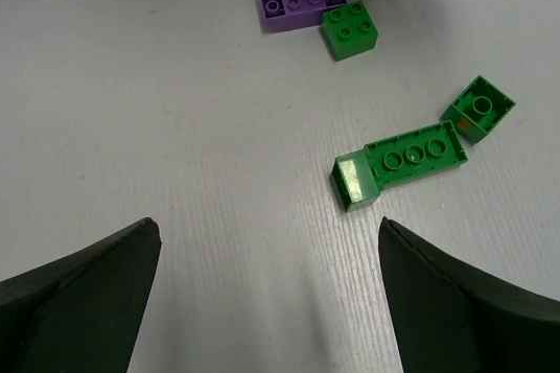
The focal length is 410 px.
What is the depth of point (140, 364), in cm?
26.3
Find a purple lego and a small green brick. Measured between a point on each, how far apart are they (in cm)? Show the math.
Purple lego: pixel (296, 4), depth ~ 30.0 cm
Small green brick: pixel (481, 107), depth ~ 28.4 cm
Difference across the image ~ 15.0 cm
Depth difference = 30.0 - 28.4 = 1.6 cm
Total distance = sqrt(difference across the image**2 + depth difference**2) = sqrt(15.0**2 + 1.6**2) = 15.1 cm
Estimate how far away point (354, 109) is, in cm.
30.2
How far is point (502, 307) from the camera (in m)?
0.073
